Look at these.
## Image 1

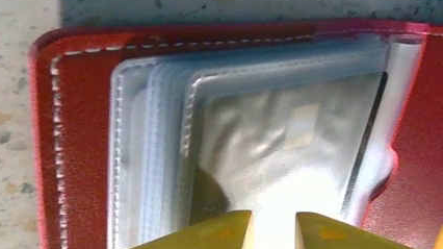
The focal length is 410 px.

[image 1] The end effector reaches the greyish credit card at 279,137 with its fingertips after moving 0.0 inches right, 0.8 inches up and 0.3 inches forward.
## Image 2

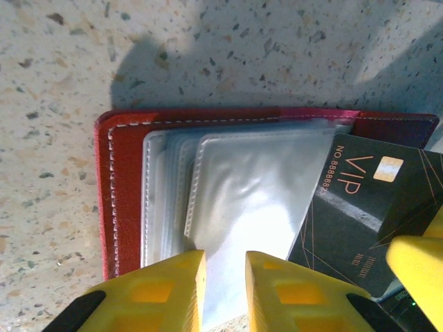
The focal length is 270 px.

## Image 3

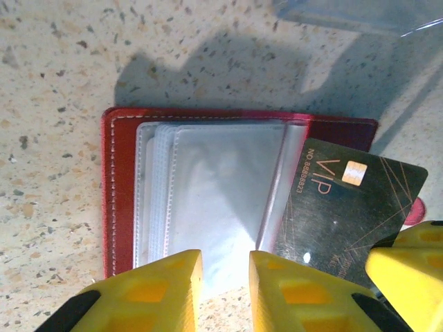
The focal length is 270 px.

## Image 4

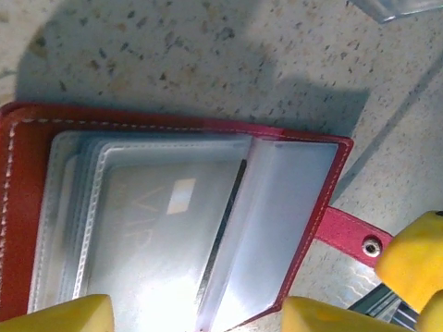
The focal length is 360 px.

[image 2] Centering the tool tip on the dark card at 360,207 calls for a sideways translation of 2.4 inches right.
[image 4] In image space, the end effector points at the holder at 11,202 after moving up.
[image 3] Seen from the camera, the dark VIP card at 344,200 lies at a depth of 5.2 inches.
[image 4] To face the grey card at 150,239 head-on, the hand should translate 0.5 inches left and 0.5 inches up.
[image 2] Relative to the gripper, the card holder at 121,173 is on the left.
